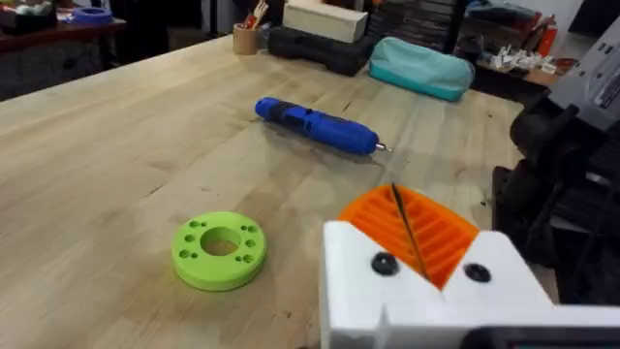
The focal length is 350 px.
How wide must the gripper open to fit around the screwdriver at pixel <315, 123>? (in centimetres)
The physical width of the screwdriver at pixel <315, 123> comes out to 4.5 centimetres.

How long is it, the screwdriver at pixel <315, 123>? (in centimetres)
A ruler laid along the screwdriver at pixel <315, 123> would read about 22.5 centimetres.

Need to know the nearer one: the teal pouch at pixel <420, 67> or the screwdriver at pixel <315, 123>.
Out of the teal pouch at pixel <420, 67> and the screwdriver at pixel <315, 123>, closest to the camera is the screwdriver.

